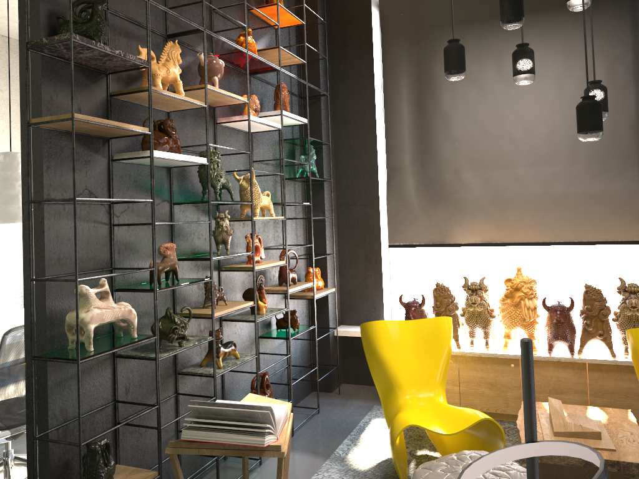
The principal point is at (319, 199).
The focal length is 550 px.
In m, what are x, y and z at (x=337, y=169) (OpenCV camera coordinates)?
(0.18, -0.29, 5.38)

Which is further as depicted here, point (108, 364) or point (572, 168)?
point (572, 168)

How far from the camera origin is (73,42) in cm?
237

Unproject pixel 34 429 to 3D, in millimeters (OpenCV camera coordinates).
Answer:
(-1217, 983, 2358)

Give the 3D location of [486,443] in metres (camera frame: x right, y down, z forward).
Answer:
(1.01, 1.47, 3.32)

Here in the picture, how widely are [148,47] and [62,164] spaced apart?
72cm

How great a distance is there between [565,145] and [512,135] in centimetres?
43

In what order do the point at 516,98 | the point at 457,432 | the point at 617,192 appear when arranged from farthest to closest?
the point at 516,98 > the point at 617,192 > the point at 457,432

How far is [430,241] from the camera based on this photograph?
16.5ft

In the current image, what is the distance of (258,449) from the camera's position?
2.51 metres

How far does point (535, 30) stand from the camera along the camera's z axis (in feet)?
15.5

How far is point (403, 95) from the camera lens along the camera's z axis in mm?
5144

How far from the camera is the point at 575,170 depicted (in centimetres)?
458

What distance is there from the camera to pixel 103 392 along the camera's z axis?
2739 millimetres

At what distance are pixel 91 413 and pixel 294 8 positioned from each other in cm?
383

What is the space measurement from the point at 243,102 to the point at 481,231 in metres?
2.44

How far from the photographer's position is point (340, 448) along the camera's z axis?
3819mm

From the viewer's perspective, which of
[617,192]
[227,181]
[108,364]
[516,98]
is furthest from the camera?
[516,98]

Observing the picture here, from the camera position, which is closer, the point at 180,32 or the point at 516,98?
the point at 180,32

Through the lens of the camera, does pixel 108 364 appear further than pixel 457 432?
No

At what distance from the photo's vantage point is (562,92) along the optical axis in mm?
4633

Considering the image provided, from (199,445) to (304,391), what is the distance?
99.4 inches

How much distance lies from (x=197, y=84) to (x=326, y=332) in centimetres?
260
